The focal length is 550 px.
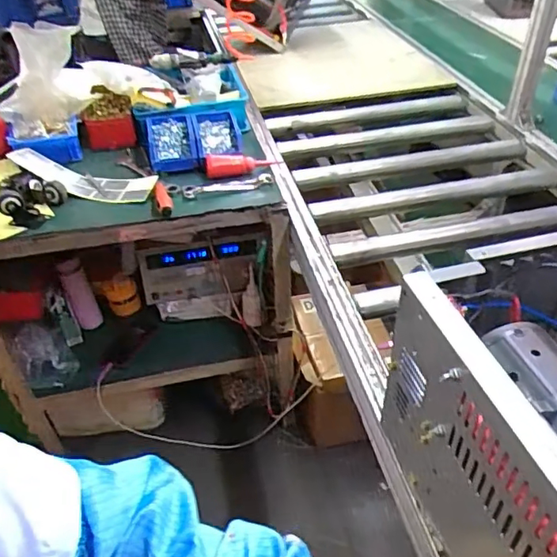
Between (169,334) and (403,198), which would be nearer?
(403,198)

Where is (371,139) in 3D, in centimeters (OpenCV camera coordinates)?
(23.3, -34.9, 139.3)

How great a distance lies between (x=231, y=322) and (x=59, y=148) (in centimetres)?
57.9

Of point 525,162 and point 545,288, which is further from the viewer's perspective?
point 525,162

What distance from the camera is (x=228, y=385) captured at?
1.461 m

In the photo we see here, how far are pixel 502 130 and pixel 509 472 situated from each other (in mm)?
1266

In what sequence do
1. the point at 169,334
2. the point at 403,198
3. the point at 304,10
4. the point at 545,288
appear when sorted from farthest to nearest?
1. the point at 304,10
2. the point at 169,334
3. the point at 403,198
4. the point at 545,288

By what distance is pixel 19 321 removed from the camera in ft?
4.119

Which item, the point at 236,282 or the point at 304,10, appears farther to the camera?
the point at 304,10

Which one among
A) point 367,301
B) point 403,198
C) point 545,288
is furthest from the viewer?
point 403,198

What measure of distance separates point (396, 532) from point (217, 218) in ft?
3.097

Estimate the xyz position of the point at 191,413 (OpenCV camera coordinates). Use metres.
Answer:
(-0.237, 0.369, 1.507)

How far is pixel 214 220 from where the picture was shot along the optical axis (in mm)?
1067

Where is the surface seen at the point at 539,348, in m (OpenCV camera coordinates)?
(0.242, 0.065, 0.512)

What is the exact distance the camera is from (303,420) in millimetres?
1561

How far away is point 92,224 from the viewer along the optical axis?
1.033 metres

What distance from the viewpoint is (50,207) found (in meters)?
1.056

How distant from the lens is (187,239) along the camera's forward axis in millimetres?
1300

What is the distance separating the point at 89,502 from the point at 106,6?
4.907ft

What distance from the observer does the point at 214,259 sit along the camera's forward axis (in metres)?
1.370

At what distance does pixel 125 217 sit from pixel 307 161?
54.4cm

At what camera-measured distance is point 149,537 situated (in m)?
0.337

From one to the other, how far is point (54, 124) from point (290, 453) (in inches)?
41.46
